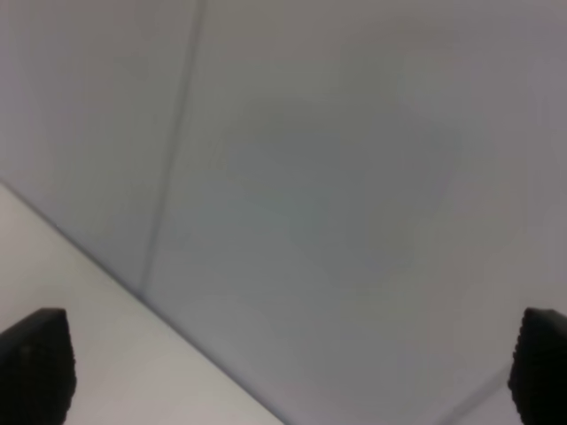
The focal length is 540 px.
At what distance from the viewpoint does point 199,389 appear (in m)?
0.665

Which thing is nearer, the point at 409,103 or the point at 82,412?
the point at 409,103

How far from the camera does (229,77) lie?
1.520 ft

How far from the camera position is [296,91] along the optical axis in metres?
0.431

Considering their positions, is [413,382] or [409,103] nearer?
[409,103]

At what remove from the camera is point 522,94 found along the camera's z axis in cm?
33.6

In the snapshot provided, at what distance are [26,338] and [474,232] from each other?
353mm

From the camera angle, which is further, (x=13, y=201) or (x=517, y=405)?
(x=13, y=201)

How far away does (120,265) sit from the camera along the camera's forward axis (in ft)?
2.370

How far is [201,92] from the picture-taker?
491 millimetres

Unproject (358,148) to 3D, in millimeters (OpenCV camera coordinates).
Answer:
(57, -51, 421)

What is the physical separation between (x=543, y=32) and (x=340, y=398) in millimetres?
420

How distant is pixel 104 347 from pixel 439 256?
439 mm

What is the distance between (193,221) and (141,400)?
0.224 meters

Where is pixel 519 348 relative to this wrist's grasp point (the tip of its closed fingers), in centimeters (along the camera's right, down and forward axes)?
(4.9, 0.0, 0.0)

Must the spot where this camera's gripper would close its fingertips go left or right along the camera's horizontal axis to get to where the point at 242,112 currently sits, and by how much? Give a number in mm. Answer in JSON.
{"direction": "left", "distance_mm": 40}

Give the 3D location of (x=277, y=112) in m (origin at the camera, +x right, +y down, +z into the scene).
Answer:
(-0.006, -0.084, 0.451)

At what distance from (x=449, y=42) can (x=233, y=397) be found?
0.497 m

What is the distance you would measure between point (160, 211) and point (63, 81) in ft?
0.582

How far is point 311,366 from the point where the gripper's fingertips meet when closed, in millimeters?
489

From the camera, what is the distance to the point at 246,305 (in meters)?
0.605

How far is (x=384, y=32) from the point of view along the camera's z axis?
368 mm

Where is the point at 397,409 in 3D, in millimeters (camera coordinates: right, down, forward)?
(112, 196, 543)

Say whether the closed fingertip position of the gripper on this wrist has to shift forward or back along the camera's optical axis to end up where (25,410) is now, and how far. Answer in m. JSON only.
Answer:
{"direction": "back", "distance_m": 0.022}

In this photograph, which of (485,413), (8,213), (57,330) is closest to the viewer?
(57,330)

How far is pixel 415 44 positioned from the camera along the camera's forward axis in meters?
0.359

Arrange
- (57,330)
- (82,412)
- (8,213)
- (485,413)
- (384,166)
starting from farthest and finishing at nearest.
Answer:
(8,213) → (82,412) → (485,413) → (384,166) → (57,330)
